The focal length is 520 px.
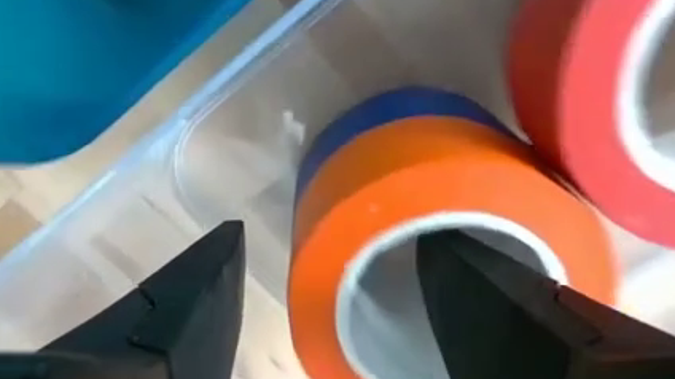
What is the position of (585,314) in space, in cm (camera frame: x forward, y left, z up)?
(7.0, -3.1, -1.6)

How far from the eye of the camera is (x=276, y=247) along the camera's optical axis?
0.154m

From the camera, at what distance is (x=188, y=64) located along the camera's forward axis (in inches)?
5.06

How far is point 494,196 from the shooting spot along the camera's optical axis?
0.087m

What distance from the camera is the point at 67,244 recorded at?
15.0 cm

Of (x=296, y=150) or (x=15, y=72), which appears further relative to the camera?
(x=296, y=150)

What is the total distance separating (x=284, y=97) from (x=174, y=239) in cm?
5.5

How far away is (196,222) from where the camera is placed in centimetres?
14.9

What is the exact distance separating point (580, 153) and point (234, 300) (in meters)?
0.063

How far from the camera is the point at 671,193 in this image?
8.8 cm

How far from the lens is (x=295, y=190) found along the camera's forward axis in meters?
0.145

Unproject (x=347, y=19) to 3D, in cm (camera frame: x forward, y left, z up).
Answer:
(12.6, -0.2, 4.2)

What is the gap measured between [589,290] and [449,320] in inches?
1.01

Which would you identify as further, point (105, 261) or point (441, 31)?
point (105, 261)

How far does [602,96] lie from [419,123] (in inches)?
1.23

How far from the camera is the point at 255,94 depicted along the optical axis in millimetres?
133

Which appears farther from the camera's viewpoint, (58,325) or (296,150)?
(58,325)

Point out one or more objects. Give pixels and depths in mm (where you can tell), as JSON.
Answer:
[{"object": "clear plastic bin", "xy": [234, 89]}, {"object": "wider red tape ring", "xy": [663, 74]}, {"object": "blue roll", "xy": [384, 110], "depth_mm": 114}]
